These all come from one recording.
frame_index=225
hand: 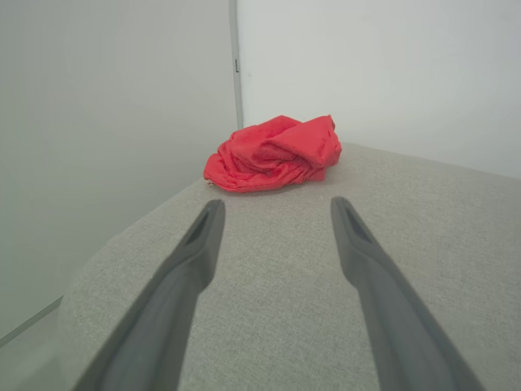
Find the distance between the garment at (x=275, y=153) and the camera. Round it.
0.35 meters
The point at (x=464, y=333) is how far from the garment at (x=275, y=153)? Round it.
0.27 meters
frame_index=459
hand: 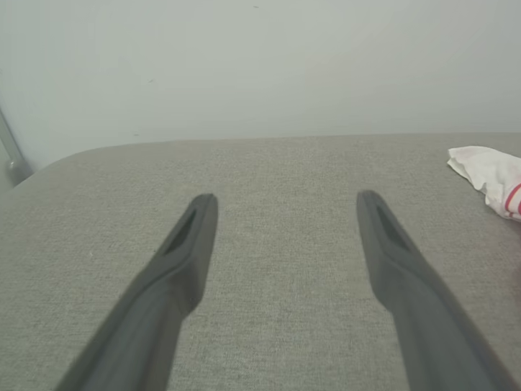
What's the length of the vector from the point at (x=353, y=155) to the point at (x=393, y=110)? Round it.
0.28 meters
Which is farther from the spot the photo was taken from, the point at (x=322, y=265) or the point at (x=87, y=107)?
The point at (x=87, y=107)
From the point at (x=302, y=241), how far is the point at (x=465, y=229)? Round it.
0.14 meters
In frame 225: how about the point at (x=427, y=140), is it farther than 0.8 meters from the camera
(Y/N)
N
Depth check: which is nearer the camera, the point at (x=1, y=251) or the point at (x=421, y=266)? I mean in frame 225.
The point at (x=421, y=266)
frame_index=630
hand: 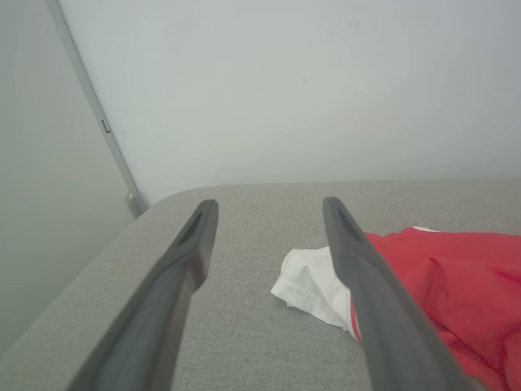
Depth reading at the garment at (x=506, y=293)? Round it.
0.17 meters
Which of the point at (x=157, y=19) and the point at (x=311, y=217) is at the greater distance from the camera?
The point at (x=157, y=19)
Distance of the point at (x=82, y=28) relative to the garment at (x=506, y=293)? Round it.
0.91 meters
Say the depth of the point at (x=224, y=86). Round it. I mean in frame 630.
0.62 meters
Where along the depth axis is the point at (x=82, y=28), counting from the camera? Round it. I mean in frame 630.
0.64 meters
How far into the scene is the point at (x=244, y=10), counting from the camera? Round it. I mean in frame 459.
0.59 meters
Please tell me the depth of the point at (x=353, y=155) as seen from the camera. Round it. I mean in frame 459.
0.42 meters
